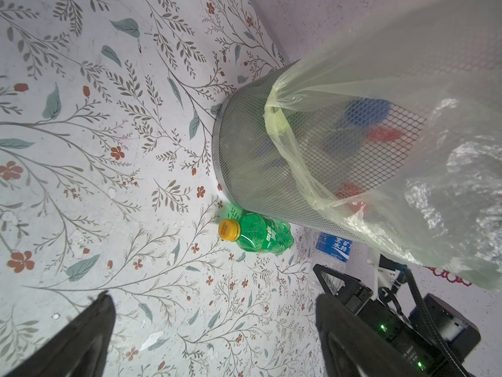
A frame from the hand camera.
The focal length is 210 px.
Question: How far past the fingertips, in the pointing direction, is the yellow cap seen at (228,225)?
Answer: 0.191 m

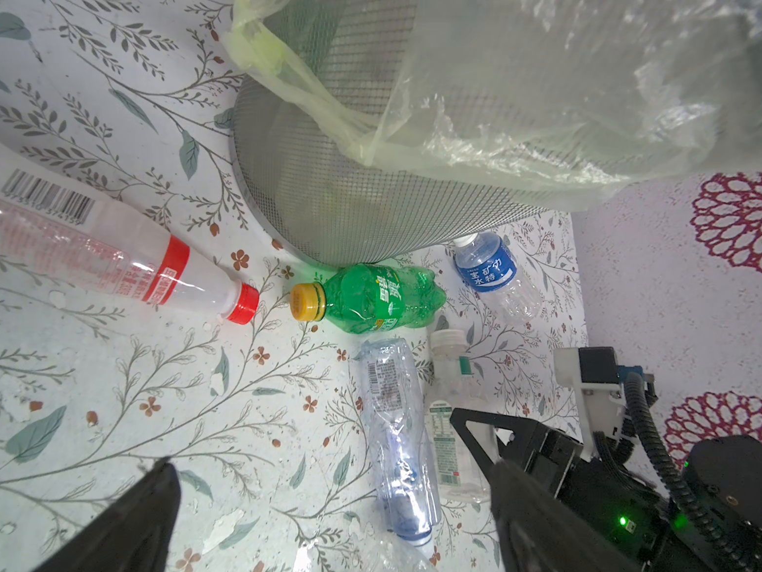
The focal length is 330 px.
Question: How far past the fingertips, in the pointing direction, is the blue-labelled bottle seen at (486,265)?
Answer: 0.322 m

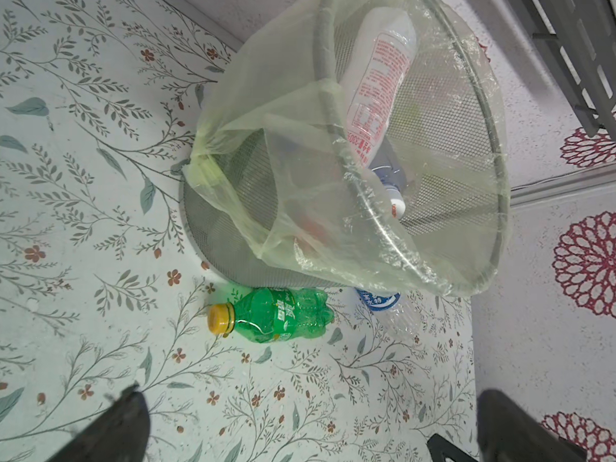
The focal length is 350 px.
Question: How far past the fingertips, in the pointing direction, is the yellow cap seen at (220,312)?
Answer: 0.226 m

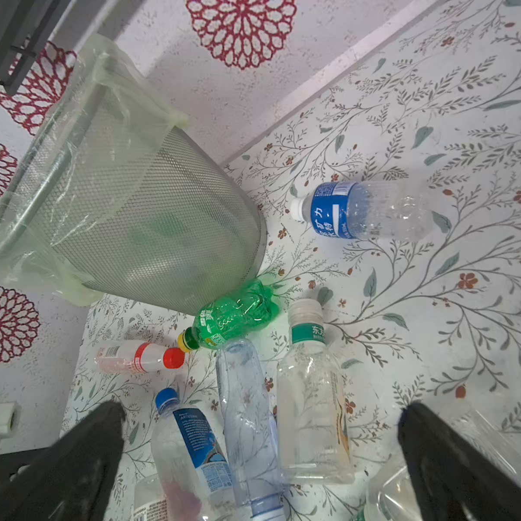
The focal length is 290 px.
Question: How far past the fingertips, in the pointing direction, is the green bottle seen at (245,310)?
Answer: 0.243 m

